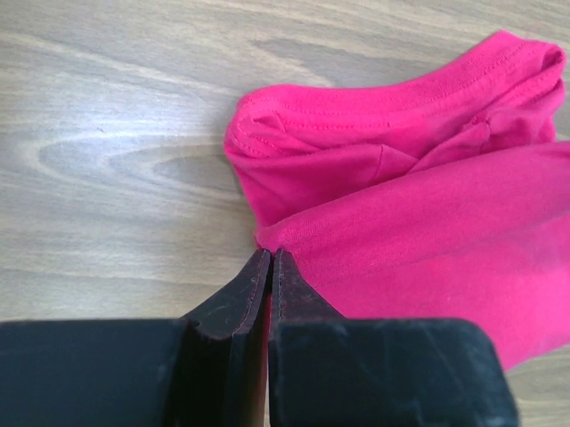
Relative to the camera, is the point at x=292, y=184 farther off than the point at x=292, y=270?
A) Yes B) No
Answer:
A) Yes
Relative to the camera, is the point at x=425, y=202 farther off than the point at x=522, y=253?
A) Yes B) No
Answer:
B) No
Relative to the camera, is the point at x=313, y=40 farther off than the point at x=280, y=251?
A) Yes B) No
Answer:
A) Yes
At what distance from the camera does the point at x=173, y=285 appear?
A) 207 mm B) 104 mm
Answer:
A) 207 mm
If you stretched a string from the point at x=313, y=40 straight to the point at x=173, y=285, how long would it be?
A) 41 mm B) 332 mm C) 83 mm D) 166 mm
Answer:
D) 166 mm
So how far is the point at x=522, y=253 from the point at x=292, y=270?
A) 195 mm B) 363 mm
Answer:
A) 195 mm
